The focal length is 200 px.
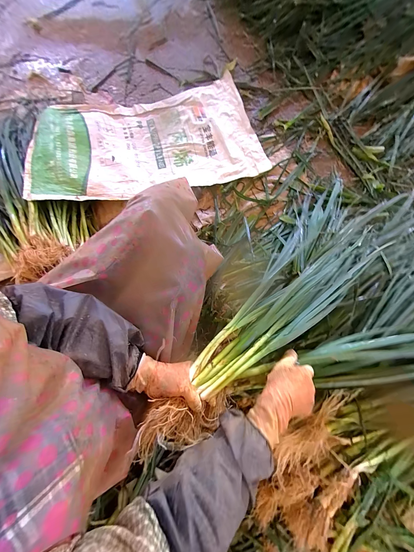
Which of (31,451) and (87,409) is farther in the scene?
(87,409)

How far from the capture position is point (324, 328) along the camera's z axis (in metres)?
0.505

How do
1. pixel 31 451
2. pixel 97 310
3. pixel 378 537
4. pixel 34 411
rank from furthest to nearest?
pixel 378 537
pixel 97 310
pixel 34 411
pixel 31 451

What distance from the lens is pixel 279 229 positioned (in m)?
0.765

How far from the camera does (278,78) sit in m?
0.956

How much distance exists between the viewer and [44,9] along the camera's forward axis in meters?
1.222

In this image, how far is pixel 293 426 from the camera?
0.460 meters

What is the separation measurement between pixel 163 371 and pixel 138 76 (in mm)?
1290

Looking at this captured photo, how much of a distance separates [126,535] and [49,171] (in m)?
0.925

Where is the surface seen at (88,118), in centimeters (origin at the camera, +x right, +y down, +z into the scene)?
(-49.9, -66.7, 82.8)

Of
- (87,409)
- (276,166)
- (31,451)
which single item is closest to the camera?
(31,451)

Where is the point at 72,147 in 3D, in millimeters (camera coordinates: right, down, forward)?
(-522, -498, 761)

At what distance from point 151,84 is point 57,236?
35.28 inches

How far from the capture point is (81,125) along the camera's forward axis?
31.25 inches

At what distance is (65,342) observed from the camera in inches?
11.90

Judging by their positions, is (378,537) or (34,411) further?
(378,537)

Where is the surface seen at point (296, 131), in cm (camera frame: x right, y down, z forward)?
(39.1, -63.5, 88.5)

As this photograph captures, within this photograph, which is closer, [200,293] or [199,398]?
[199,398]

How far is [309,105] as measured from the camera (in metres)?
0.920

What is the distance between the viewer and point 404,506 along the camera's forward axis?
0.404 m

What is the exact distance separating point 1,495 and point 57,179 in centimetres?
83.3

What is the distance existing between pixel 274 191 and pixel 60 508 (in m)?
0.928

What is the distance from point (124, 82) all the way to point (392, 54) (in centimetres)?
133.8
